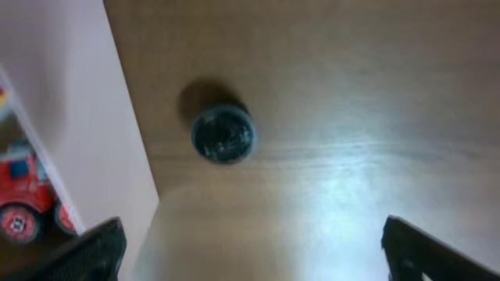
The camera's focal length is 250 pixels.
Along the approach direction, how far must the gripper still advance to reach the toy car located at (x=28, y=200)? 7.8 centimetres.
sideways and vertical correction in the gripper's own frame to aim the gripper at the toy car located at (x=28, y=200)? 16.4 centimetres left, 4.8 centimetres down.
